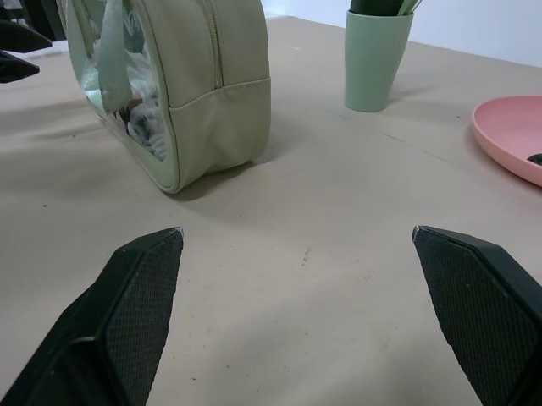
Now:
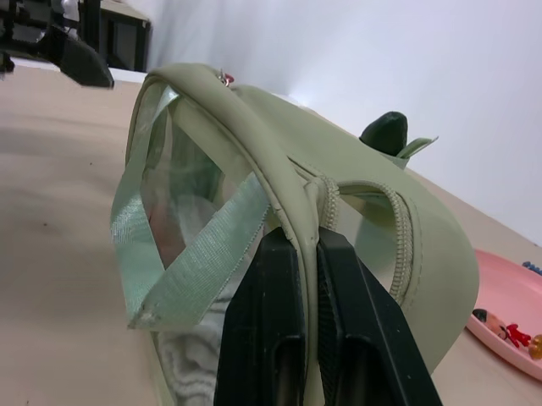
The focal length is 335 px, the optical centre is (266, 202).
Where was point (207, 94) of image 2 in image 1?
out of view
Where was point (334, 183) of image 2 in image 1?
out of view
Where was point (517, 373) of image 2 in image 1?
out of view
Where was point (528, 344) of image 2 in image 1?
out of view
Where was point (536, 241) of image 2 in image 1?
out of view
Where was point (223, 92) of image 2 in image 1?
out of view
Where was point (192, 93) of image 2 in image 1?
out of view
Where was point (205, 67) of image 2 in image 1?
out of view
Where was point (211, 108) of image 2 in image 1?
out of view
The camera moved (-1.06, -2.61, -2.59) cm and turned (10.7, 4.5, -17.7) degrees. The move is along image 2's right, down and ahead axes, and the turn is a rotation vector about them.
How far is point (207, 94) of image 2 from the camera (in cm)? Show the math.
Match in image 1: out of view, so can't triangulate
Estimated depth ≈ 13.4 cm
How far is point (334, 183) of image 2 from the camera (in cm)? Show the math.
Match in image 1: out of view, so can't triangulate
Estimated depth ≈ 10.3 cm
